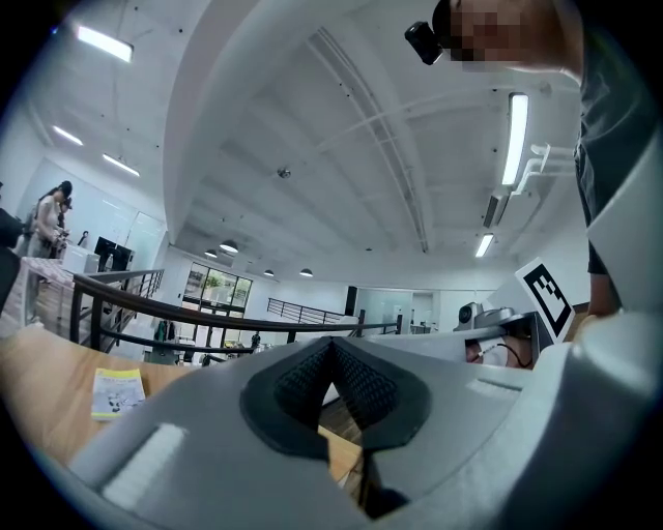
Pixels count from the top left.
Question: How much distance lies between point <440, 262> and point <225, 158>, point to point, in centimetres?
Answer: About 669.1 centimetres, straight-line.

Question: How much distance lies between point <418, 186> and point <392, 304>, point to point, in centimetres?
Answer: About 531.4 centimetres, straight-line.

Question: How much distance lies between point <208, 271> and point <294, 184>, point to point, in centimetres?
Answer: About 573.3 centimetres, straight-line.

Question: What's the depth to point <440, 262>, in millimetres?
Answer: Approximately 4583 millimetres.

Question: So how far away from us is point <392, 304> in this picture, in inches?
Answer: It's roughly 253.8 inches from the lens.

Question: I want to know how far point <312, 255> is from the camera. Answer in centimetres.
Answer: Estimated at 736.8 centimetres.

